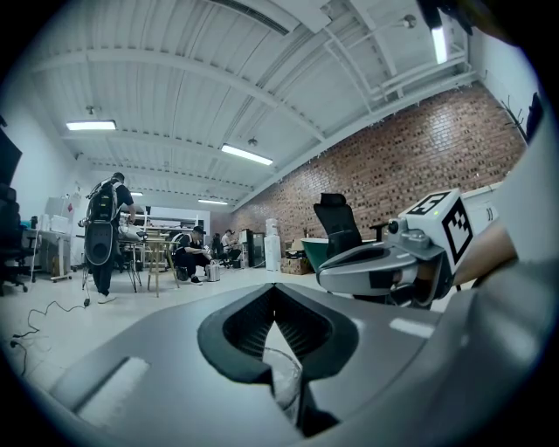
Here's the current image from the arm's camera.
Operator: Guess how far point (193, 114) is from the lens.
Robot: 176.7 centimetres.
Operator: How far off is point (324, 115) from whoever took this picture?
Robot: 207.5 centimetres.
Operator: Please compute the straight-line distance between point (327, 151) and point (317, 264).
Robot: 226.9 centimetres.
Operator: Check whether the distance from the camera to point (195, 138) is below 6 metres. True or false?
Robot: True.
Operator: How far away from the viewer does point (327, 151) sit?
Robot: 248.5 centimetres.
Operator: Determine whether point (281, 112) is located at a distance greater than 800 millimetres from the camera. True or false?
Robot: True.
